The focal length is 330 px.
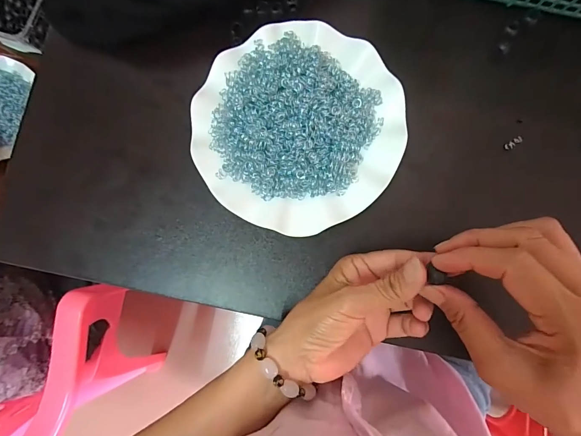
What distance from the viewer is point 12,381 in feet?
1.890

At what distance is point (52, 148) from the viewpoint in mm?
337

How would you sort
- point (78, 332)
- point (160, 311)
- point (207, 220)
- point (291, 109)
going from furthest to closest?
point (160, 311), point (78, 332), point (207, 220), point (291, 109)

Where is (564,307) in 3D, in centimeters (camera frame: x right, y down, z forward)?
(13.4, 4.4, 15.7)

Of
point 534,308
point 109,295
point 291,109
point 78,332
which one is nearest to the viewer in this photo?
point 534,308

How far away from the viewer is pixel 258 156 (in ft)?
0.950

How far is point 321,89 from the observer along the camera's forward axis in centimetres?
27.9

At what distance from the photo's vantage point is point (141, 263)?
320 mm

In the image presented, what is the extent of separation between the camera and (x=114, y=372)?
2.700ft

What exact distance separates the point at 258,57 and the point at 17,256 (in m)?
0.289

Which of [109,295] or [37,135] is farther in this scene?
[109,295]

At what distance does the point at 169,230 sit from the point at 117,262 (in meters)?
0.056

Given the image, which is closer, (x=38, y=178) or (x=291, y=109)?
(x=291, y=109)

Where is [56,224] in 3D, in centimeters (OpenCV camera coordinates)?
(-22.2, 0.6, 32.4)

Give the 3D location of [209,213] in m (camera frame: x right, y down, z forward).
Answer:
(-0.076, -0.004, 0.317)

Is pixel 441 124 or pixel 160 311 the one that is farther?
pixel 160 311

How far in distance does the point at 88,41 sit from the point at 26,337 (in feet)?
1.690

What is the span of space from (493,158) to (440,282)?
0.151 m

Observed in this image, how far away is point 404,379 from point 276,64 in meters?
0.343

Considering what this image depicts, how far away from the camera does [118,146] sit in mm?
335

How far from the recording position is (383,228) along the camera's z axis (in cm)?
28.6

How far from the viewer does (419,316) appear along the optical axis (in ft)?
0.759
